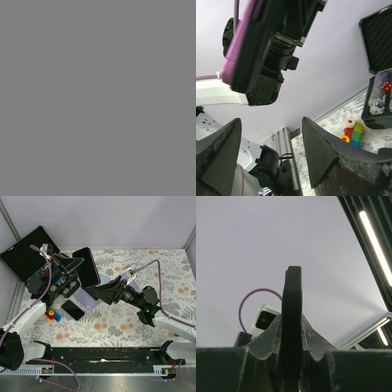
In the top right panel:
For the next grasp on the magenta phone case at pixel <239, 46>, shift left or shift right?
left

